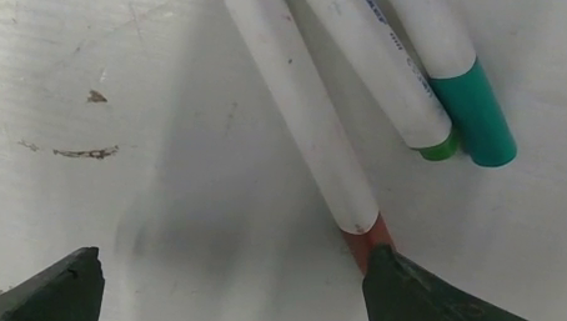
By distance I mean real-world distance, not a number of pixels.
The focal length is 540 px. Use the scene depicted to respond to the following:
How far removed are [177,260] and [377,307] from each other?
0.205 feet

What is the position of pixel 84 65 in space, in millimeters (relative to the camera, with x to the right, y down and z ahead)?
(-52, -25, 139)

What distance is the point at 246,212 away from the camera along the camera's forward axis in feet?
0.525

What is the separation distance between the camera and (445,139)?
0.146m

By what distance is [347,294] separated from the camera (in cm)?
17.5

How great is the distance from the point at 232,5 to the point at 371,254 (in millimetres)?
76

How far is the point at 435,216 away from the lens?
0.548 feet

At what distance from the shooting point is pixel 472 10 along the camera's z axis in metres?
0.145

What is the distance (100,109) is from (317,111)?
0.059 meters

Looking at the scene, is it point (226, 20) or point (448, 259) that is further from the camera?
point (448, 259)

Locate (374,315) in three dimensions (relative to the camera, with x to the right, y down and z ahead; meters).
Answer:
(0.024, 0.041, 0.143)

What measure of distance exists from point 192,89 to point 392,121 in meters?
0.054

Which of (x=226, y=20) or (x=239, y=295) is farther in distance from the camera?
(x=239, y=295)

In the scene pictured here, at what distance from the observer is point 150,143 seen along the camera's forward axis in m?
0.149

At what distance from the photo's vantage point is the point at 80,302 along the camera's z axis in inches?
4.82

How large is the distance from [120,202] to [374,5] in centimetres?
8.8

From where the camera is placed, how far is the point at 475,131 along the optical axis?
149 mm

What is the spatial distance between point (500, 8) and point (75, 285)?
12.6 centimetres

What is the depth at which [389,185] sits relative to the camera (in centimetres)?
16.2

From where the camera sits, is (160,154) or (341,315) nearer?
(160,154)

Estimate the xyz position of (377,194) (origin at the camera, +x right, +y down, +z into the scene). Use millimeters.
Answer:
(27, 10, 162)
